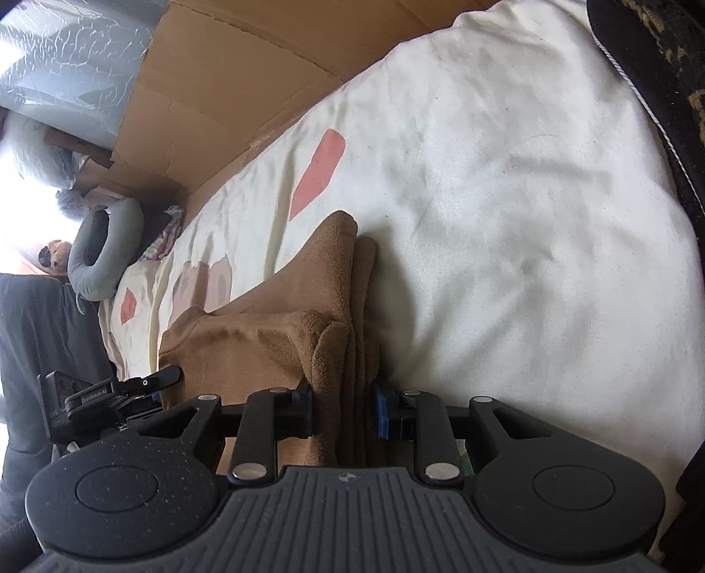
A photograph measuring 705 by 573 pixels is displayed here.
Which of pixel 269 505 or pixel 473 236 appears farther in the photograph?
pixel 473 236

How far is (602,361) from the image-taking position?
0.285 ft

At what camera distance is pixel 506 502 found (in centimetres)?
4.4

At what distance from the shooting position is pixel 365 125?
0.220 metres

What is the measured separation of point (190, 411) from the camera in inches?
3.09

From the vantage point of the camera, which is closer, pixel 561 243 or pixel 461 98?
pixel 561 243

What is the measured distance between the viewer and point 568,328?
10.0 cm

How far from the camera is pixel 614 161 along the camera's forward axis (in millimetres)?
91

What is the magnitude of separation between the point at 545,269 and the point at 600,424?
64 millimetres

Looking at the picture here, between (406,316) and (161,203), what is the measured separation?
0.750m

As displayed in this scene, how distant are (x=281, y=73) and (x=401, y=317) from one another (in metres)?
0.308

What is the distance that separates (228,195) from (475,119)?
0.346 metres

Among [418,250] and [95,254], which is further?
[95,254]

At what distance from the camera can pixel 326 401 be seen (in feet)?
0.358

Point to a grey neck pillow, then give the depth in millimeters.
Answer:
(106, 247), 585 millimeters

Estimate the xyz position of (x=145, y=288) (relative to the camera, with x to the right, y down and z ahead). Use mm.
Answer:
(-411, -16, 564)

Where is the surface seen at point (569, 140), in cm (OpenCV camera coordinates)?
(9.8, -7.0, 11.0)

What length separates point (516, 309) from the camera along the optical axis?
0.386 feet
